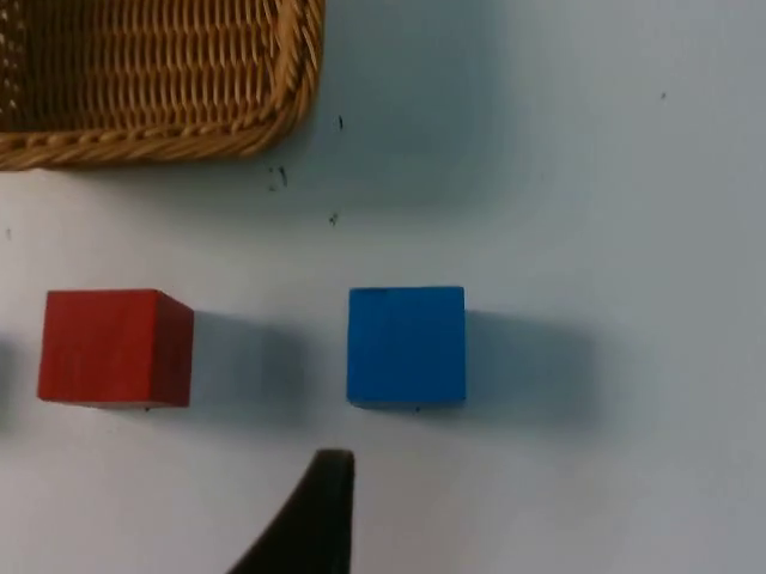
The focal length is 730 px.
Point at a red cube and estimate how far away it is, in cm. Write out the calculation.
Location: (115, 347)
Opposite edges: (42, 345), (191, 349)
Size in pixels = √((191 - 42)² + (349 - 345)²) = 149 px
Real size ≈ 6.6 cm
Depth = focal length × real size / size in pixels = 730 × 6.6 / 149 = 32.3 cm
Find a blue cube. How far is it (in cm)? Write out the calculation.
Location: (405, 344)
Opposite edges: (347, 348), (466, 348)
Size in pixels = 466 - 347 = 119 px
Real size ≈ 4.9 cm
Depth = focal length × real size / size in pixels = 730 × 4.9 / 119 = 30.1 cm
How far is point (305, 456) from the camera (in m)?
0.35
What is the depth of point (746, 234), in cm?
35.2
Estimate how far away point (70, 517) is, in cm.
35.1
